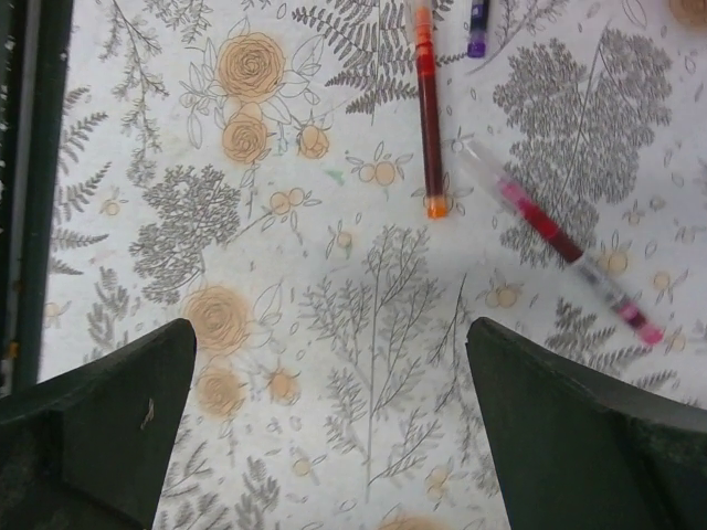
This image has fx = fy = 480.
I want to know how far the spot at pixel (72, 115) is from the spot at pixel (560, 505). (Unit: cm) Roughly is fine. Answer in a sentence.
The segment joining the spot at pixel (72, 115) and the spot at pixel (560, 505) has a length of 31 cm.
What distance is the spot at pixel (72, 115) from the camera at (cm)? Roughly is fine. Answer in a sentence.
The spot at pixel (72, 115) appears at a camera distance of 28 cm.
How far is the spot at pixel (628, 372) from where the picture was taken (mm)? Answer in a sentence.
Seen from the camera, the spot at pixel (628, 372) lies at a depth of 258 mm.
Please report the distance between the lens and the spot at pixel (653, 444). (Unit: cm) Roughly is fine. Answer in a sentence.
The spot at pixel (653, 444) lies at roughly 6 cm from the camera.
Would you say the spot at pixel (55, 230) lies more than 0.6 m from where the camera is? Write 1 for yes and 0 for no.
0
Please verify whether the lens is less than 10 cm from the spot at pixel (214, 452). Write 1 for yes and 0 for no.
0
